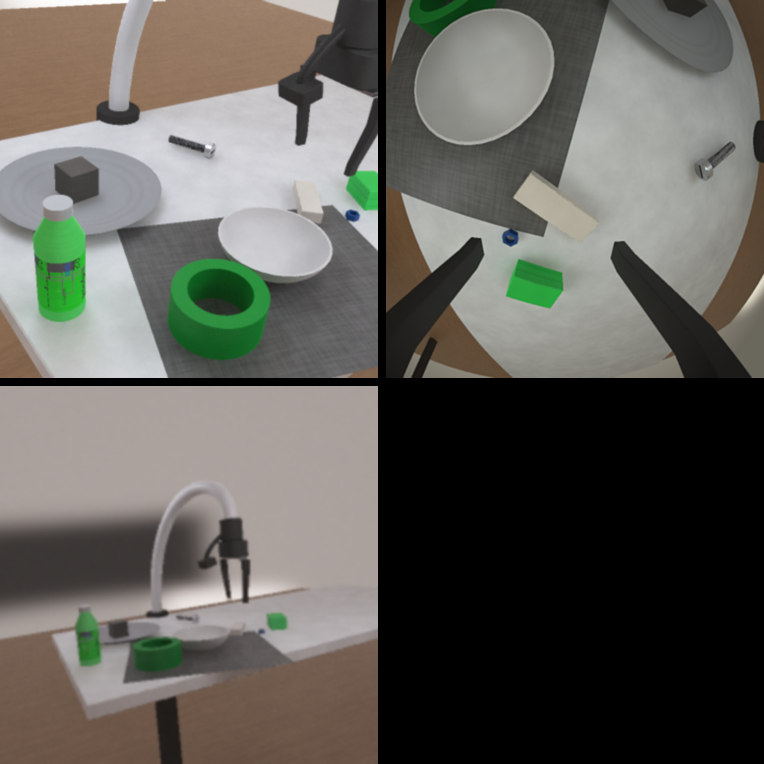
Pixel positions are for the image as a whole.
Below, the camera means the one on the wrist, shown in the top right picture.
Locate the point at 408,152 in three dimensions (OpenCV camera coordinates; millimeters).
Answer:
(-225, -52, 166)

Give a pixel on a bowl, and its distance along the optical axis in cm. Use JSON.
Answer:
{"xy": [483, 76], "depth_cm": 15.5}

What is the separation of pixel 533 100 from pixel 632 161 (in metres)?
0.133

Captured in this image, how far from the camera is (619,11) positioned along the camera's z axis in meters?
0.151

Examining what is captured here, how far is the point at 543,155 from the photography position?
0.195 m

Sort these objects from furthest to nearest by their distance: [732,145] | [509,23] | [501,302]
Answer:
[501,302], [732,145], [509,23]

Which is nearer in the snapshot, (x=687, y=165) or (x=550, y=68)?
(x=550, y=68)

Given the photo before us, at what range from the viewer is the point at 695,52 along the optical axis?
16.6 centimetres

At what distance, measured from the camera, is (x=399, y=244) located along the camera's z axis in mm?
942

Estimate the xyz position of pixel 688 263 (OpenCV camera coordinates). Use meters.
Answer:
(0.226, 0.141, 0.283)

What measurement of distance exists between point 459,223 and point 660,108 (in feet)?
1.007

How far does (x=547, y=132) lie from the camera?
18.8 centimetres

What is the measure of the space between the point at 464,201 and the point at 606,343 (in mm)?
473

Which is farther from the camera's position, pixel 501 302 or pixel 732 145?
pixel 501 302

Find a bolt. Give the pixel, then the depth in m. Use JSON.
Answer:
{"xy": [706, 167], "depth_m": 0.198}

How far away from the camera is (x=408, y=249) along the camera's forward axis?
0.966m

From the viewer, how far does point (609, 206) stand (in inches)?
8.81

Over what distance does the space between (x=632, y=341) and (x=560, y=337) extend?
0.224 metres

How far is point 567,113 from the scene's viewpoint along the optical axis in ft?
0.608

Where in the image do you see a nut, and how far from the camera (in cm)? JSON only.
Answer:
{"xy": [509, 240], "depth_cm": 21.6}

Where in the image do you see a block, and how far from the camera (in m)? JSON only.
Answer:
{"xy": [556, 207], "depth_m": 0.193}
